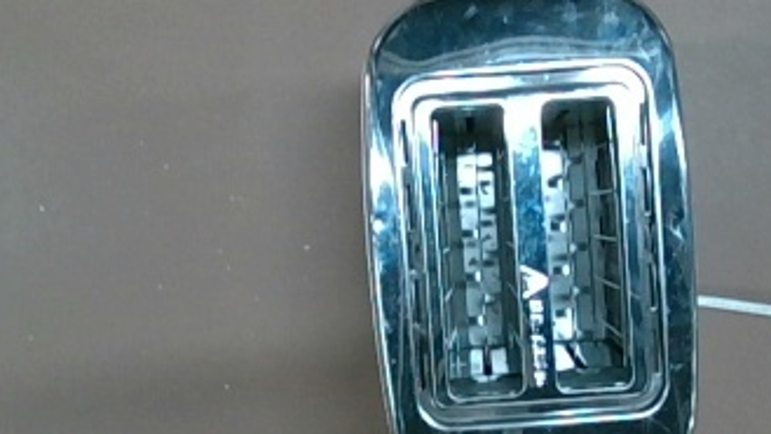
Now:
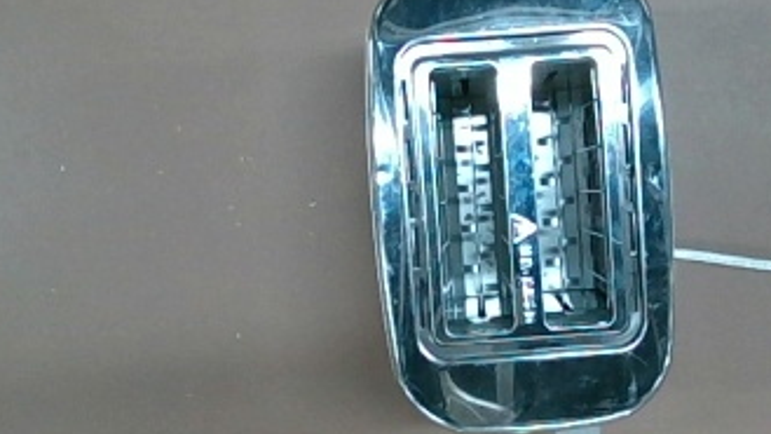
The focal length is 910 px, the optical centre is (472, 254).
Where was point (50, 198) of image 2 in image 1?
[28, 239]
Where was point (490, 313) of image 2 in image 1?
[497, 369]
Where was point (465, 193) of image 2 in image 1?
[469, 238]
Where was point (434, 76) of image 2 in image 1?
[436, 115]
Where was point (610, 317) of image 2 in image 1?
[628, 378]
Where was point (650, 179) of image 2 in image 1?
[671, 228]
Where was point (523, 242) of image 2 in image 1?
[533, 297]
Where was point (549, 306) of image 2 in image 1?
[561, 363]
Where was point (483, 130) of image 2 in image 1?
[489, 170]
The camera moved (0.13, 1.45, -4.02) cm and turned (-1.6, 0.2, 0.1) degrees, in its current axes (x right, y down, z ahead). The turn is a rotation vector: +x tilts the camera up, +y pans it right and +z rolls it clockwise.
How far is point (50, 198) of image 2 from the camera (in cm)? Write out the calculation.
Same point in image 1: (28, 239)
Lens distortion: small
With the camera's turn undone = (28, 239) rotated by (1.6, -0.2, -0.1) degrees = (24, 214)
Parallax in x = 24 - 50 = -26 px
Pixels from centre = 24 - 472 = -448 px
Depth = (focal length · move right - pixels from centre · move ahead) / parallax = (910 · 0.13 - (-448) · (-4.02)) / (-26) = (118.3 - 1800.96) / (-26) = -1682.66 / (-26) = 64.7 cm
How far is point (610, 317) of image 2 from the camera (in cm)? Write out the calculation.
Same point in image 1: (628, 378)
Lens distortion: small
With the camera's turn undone = (628, 378) rotated by (1.6, -0.2, -0.1) degrees = (624, 352)
Parallax in y = 352 - 317 = 35 px
Pixels from centre = 352 - 254 = 98 px
Depth = (focal length · move down - pixels from centre · move ahead) / parallax = (910 · 1.45 - 98 · (-4.02)) / 35 = (1319.5 - (-393.96)) / 35 = 1713.46 / 35 = 49.0 cm
